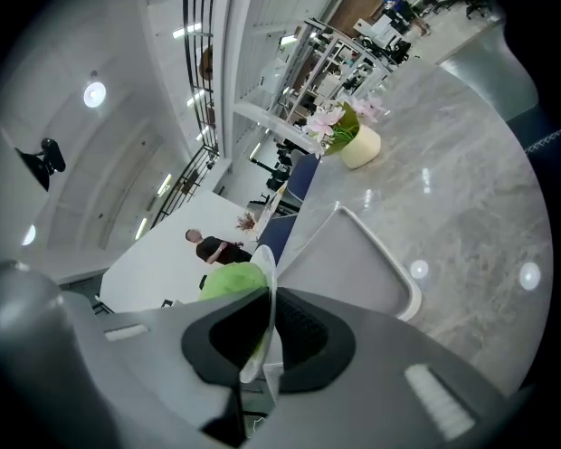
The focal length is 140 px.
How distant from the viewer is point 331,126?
11.13 inches

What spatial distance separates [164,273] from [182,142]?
5.146m

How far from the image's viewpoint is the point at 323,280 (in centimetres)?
27.7

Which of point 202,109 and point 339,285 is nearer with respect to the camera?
point 339,285

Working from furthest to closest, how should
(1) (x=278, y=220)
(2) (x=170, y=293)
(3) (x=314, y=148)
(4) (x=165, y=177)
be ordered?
(4) (x=165, y=177), (2) (x=170, y=293), (1) (x=278, y=220), (3) (x=314, y=148)

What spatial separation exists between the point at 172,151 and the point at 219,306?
23.465 feet

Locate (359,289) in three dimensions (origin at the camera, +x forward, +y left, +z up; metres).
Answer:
(0.188, -0.124, -0.101)

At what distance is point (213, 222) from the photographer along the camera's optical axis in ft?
9.302

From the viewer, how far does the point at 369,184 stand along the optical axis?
29.3cm

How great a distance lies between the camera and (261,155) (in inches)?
217.90

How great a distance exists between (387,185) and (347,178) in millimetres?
169

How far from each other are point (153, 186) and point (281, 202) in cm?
632.7

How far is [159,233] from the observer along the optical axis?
2433mm

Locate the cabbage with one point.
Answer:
(230, 280)

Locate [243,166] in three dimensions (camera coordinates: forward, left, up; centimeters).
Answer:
(543.8, 153.8, 248.0)

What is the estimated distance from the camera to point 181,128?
373.0 centimetres

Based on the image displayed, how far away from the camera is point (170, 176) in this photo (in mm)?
5025

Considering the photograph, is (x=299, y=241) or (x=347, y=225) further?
(x=299, y=241)
